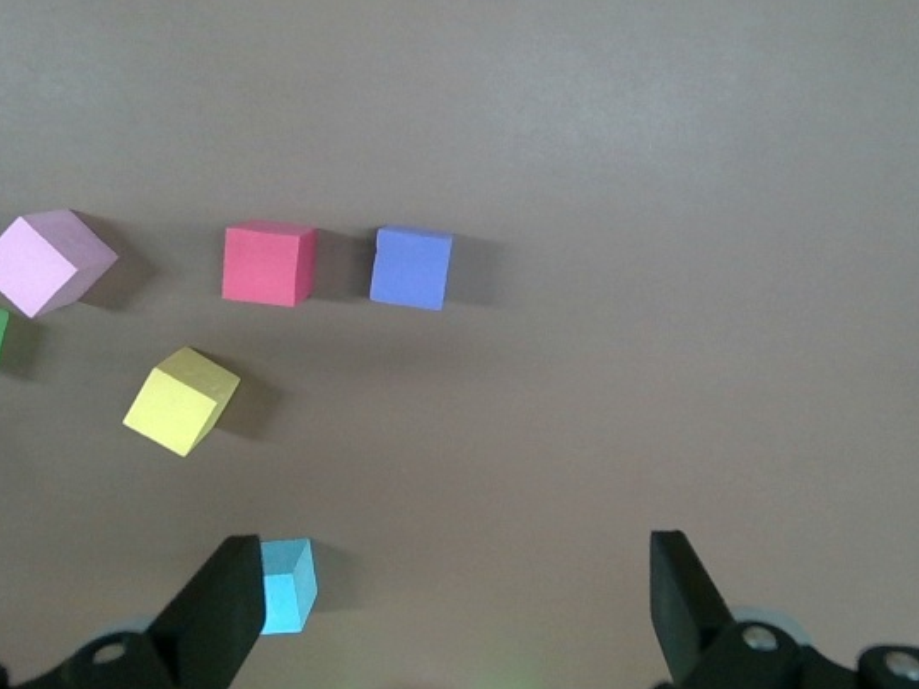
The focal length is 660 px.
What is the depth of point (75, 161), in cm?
56.5
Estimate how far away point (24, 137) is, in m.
0.560
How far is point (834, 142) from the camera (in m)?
0.571
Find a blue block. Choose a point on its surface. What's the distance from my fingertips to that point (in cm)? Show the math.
Where the fingertips would meet: at (458, 541), depth ≈ 16.4 cm
Blue block: at (287, 584), depth ≈ 59.6 cm
Forward = object depth - fingertip depth = 59.6 - 16.4 = 43.2 cm
Right of the fingertips ≈ -18.4 cm
Down from the fingertips ≈ 19.7 cm
Straight-line distance = sqrt(forward^2 + right^2 + down^2) = sqrt(43.2^2 + (-18.4)^2 + 19.7^2) = 50.9 cm
